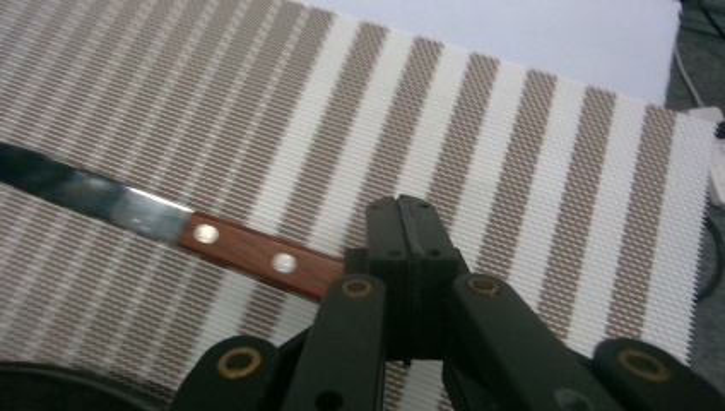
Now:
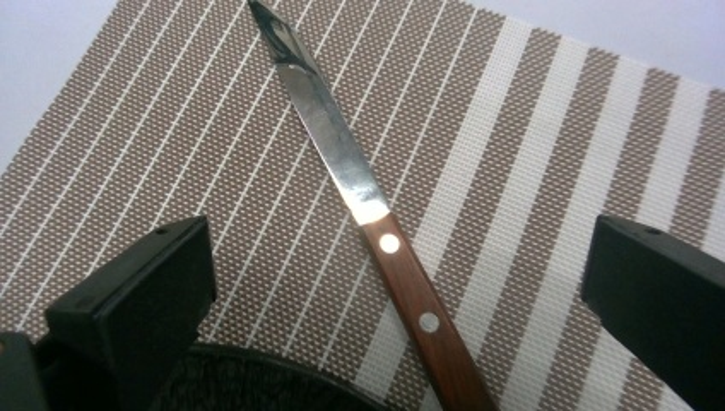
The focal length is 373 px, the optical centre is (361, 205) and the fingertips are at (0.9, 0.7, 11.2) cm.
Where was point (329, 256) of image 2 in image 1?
[148, 277]
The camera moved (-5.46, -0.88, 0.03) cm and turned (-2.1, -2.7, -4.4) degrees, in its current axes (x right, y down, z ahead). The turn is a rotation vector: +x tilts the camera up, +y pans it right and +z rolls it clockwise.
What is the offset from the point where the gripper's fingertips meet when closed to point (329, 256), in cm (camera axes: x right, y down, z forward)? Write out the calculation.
In image 1: (148, 277)
Lens distortion: small
Corrected for the turn = (148, 277) rotated by (2.1, 2.7, 4.4) degrees = (168, 246)
Disparity in x = 168 - 329 = -161 px
Pixels from centre = 168 - 361 = -193 px
Depth = (focal length × move right - pixels from centre × move ahead) / disparity = (373 × (-5.46) - (-193) × 0.03) / (-161) = (-2036.58 - (-5.79)) / (-161) = -2030.79 / (-161) = 12.6 cm
Right of the camera = (x - centre x) × depth / focal length = (329 - 361) × 12.6 / 373 = -1.1 cm
Down from the camera = (y - centre y) × depth / focal length = (256 - 205) × 12.6 / 373 = 1.7 cm
Offset = (right, down, depth) - fingertips = (-1.1, 1.7, 12.6) - (0.9, 0.7, 11.2) = (-2.0, 1.0, 1.4) cm
Between the fingers? maybe
